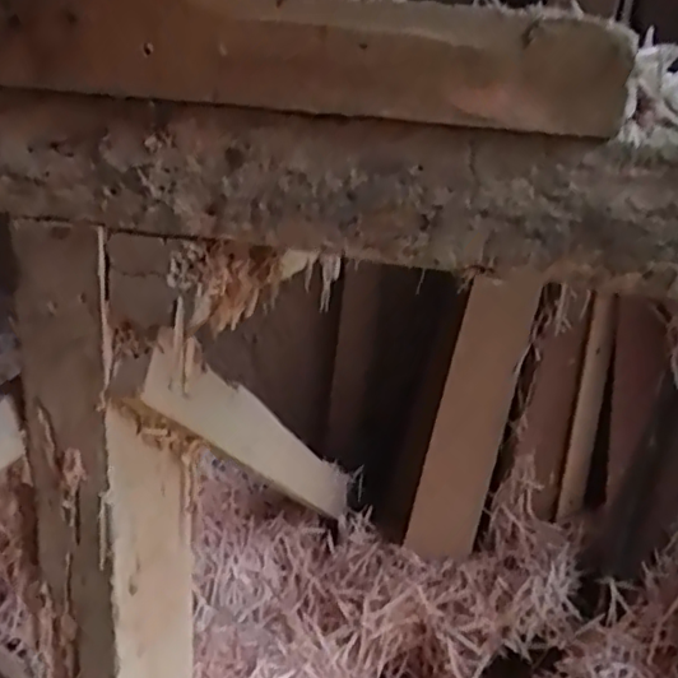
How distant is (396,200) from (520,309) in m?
0.58

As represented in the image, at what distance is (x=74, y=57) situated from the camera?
1.129 ft

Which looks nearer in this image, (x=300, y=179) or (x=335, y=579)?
(x=300, y=179)

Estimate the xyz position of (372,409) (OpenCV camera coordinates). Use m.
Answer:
(0.046, 0.097, 1.052)

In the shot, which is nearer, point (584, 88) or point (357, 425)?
point (584, 88)

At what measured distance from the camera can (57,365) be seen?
393mm

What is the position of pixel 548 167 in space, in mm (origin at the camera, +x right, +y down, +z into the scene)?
(92, -75, 334)

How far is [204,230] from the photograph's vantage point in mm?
365

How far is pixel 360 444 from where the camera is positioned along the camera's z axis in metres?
1.07

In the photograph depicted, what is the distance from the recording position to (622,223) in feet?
1.10

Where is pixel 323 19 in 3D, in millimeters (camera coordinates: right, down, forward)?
(-7, -136, 323)

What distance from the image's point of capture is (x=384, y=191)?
0.34 meters

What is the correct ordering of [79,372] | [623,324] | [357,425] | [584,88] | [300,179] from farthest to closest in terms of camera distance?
[357,425], [623,324], [79,372], [300,179], [584,88]

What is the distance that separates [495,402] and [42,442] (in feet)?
2.45

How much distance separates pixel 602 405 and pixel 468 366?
0.699ft

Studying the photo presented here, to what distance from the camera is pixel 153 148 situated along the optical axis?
0.36 m

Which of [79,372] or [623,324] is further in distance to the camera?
[623,324]

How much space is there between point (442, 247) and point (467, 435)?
823mm

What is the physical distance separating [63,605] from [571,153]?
1.175 feet

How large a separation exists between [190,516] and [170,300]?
204 millimetres

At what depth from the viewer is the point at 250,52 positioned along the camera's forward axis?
33.2 centimetres

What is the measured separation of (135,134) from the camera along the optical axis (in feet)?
1.18

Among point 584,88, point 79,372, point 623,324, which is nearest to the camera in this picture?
point 584,88
